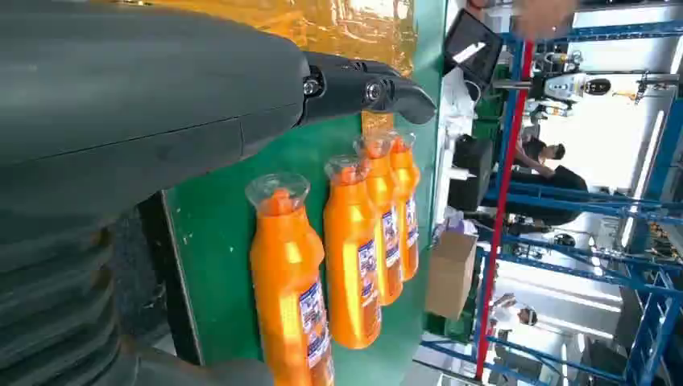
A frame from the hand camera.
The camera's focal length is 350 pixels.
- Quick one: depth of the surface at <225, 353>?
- roughly 38.0 centimetres
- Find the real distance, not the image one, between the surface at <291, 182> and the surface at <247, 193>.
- roughly 4.7 centimetres
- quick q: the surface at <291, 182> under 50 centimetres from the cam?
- yes
